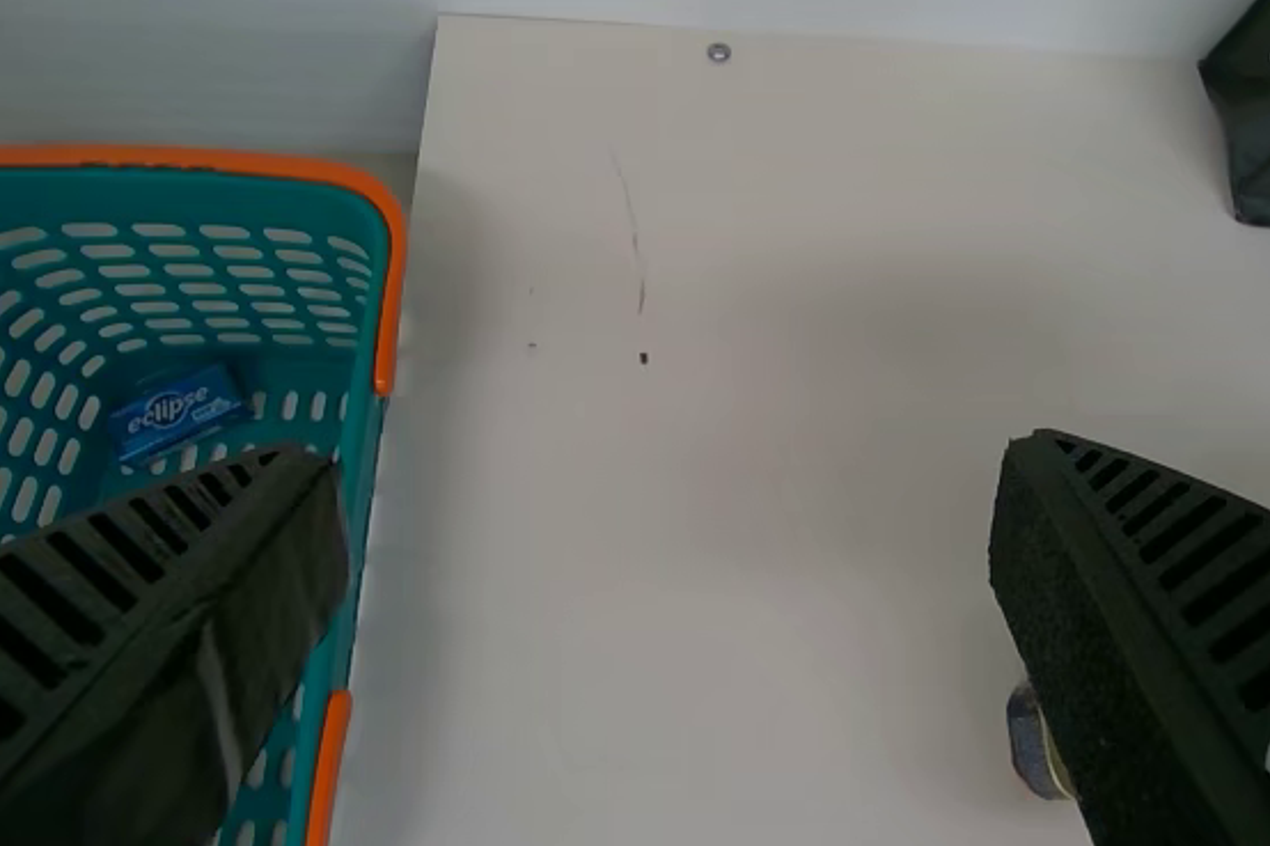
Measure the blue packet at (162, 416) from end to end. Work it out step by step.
True span ~ 7.7 cm
Edges: (113, 438), (235, 386)
Span in the image = sqrt((235 - 113)**2 + (438 - 386)**2) = 133 px
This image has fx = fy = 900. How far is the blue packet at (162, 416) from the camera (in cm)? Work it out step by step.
Depth = focal length * true span / span in the image = 900 * 7.7 / 133 = 52.1 cm
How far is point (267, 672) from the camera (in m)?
0.093
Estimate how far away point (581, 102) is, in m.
0.531
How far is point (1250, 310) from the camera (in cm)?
53.4
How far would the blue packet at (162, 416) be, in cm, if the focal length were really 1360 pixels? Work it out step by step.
Depth = focal length * true span / span in the image = 1360 * 7.7 / 133 = 78.7 cm
